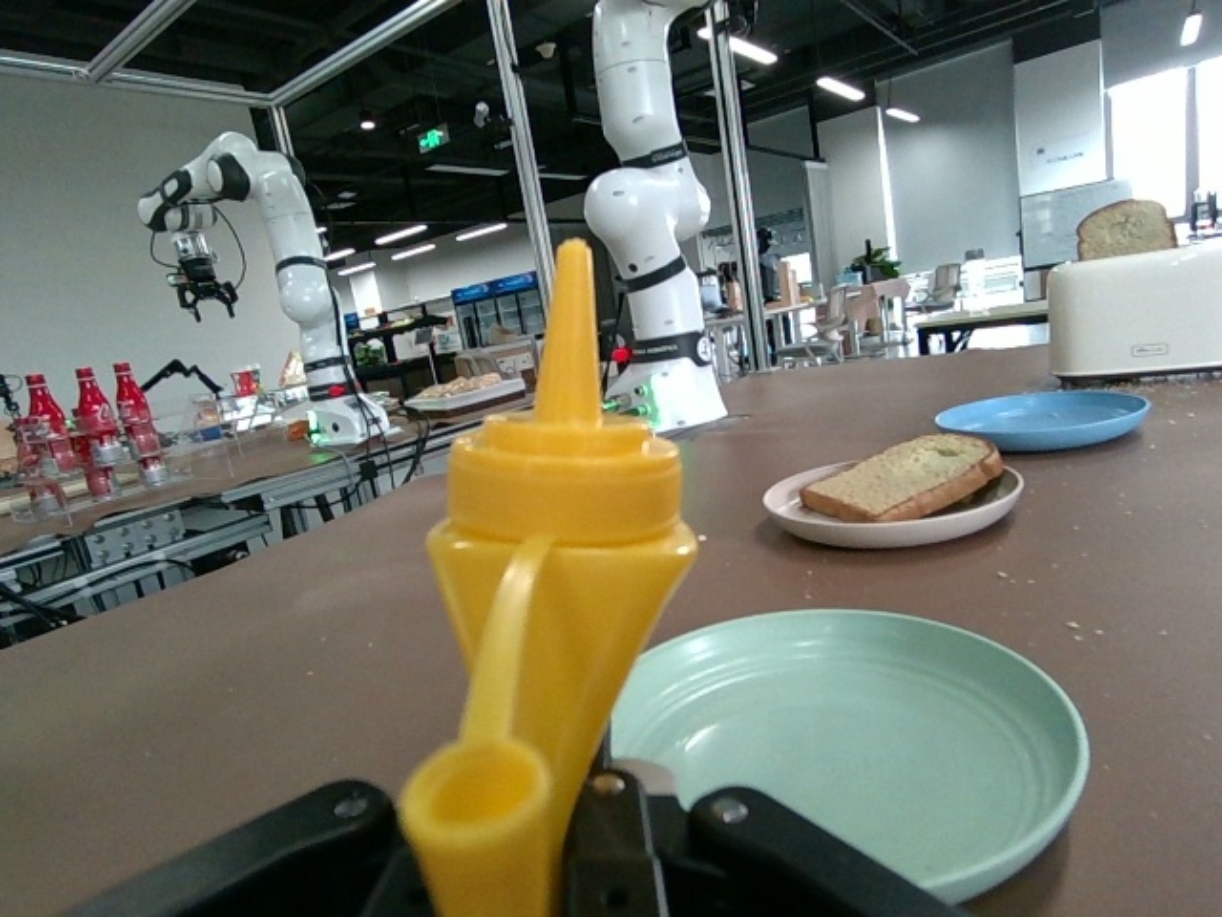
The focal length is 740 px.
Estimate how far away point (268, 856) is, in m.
0.10
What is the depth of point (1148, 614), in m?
0.38
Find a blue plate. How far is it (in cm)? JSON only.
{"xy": [1041, 415], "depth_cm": 83.6}
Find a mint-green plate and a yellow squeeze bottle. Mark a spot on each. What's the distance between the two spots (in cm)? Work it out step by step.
Mint-green plate: pixel (913, 736), depth ≈ 30.9 cm
Yellow squeeze bottle: pixel (562, 553), depth ≈ 11.4 cm
Offset in the image plane ≈ 16.8 cm
Depth offset = 30.9 - 11.4 = 19.5 cm
Total distance = √(offset in the image plane² + depth offset²) = √(16.8² + 19.5²) = 25.7 cm
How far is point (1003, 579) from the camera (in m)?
0.45
